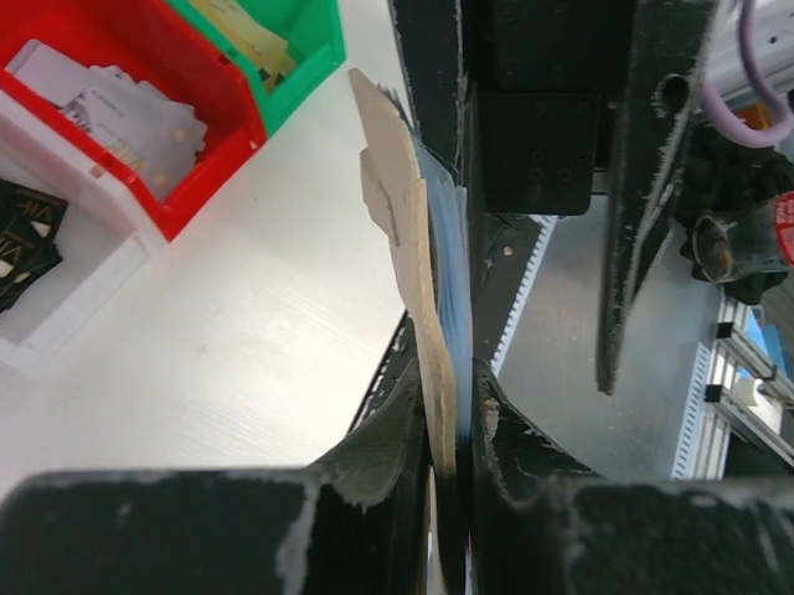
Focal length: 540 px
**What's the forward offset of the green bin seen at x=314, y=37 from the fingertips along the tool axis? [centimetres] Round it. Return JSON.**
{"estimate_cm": 41}

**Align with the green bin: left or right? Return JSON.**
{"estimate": "left"}

